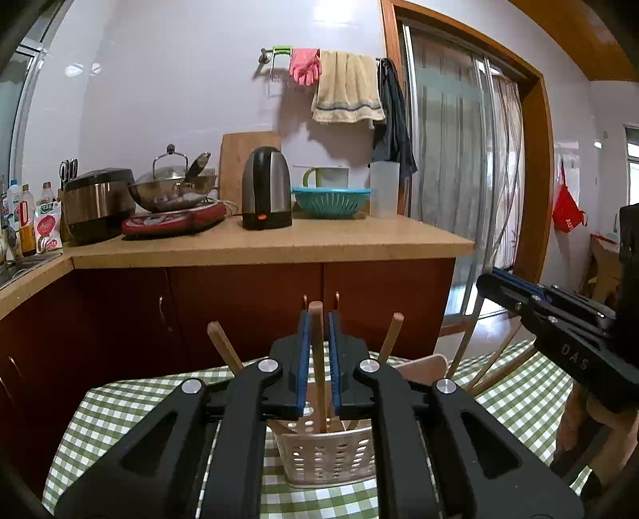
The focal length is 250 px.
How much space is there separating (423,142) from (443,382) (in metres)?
1.562

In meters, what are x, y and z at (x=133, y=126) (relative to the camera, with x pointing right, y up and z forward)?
(-0.905, 0.640, 0.815)

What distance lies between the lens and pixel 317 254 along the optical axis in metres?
0.519

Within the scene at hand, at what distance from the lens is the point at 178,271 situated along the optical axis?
1.645 ft

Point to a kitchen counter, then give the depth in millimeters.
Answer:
(279, 243), 525 millimeters

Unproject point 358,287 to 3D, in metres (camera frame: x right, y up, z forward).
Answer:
(0.094, -0.070, 0.574)

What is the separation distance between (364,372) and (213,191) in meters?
1.069

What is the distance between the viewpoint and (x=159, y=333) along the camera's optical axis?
54.0 centimetres

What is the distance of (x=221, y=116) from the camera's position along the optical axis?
2.927 feet

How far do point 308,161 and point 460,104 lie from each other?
1.211 meters

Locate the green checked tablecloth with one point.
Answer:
(120, 402)

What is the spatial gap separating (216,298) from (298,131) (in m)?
0.786

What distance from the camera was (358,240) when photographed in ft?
1.827

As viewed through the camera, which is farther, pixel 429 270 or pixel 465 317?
pixel 465 317

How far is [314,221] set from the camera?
79.1 cm

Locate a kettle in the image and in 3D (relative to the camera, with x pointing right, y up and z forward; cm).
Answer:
(267,187), at (-13.5, 18.8, 62.6)

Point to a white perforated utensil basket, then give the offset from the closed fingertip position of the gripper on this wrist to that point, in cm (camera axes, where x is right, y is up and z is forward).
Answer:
(327, 455), offset (0.8, -14.2, 3.7)

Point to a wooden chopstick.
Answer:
(316,360)

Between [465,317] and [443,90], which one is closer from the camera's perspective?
[443,90]

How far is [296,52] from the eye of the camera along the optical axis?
759mm

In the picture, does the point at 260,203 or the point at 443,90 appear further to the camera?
the point at 443,90

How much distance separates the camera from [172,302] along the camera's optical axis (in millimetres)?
522
